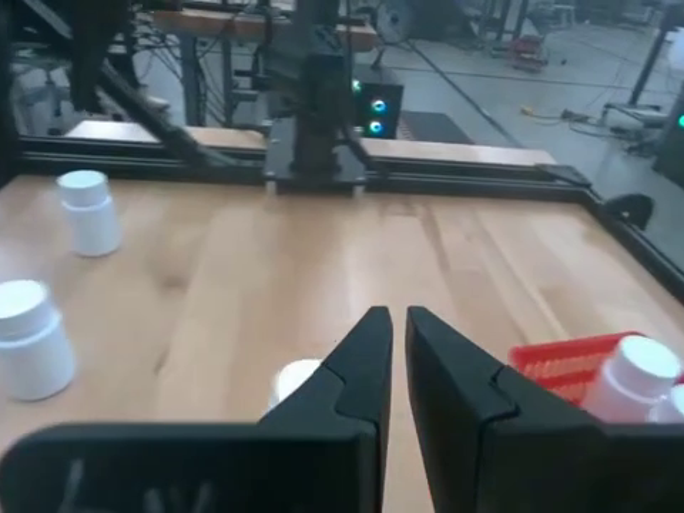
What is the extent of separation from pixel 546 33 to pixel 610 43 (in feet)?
2.06

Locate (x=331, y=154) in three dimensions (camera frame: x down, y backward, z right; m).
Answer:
(-0.127, -0.573, -0.013)

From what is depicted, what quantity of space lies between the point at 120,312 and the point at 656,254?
545mm

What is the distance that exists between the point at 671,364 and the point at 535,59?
5249mm

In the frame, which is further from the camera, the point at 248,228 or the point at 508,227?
the point at 508,227

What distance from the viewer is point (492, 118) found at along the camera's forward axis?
379.0 cm

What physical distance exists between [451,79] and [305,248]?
4375 millimetres

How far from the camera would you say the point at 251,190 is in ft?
1.90

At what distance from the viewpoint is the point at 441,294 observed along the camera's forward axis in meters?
0.43

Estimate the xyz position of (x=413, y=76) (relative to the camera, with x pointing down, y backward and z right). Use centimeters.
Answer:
(-179.6, -454.1, 71.9)

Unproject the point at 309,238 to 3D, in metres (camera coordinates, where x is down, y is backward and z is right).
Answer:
(-0.019, -0.494, -0.034)

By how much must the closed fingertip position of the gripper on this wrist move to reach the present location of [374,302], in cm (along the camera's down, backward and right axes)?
(2.3, -30.5, 1.5)

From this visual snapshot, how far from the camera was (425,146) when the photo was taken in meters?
0.74

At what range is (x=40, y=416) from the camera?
0.29m

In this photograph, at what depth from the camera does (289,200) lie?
0.57m

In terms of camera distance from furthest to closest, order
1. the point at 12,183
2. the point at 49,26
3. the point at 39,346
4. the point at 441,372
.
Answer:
the point at 12,183
the point at 49,26
the point at 39,346
the point at 441,372

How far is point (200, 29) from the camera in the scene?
1.74 m

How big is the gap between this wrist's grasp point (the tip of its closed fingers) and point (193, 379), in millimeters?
258

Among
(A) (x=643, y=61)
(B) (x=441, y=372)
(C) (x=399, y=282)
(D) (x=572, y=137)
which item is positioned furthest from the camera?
(A) (x=643, y=61)

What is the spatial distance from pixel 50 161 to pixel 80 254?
0.20 m

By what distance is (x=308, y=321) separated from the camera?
1.270ft

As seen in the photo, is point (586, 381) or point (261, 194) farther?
point (261, 194)

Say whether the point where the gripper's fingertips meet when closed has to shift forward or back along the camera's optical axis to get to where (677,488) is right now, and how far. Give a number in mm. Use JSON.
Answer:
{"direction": "back", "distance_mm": 75}

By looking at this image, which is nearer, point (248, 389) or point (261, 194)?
point (248, 389)

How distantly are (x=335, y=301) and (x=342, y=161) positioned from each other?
0.25m

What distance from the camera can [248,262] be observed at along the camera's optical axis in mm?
450

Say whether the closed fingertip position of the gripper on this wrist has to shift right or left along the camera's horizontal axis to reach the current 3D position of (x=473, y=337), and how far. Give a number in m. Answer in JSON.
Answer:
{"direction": "right", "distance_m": 0.098}
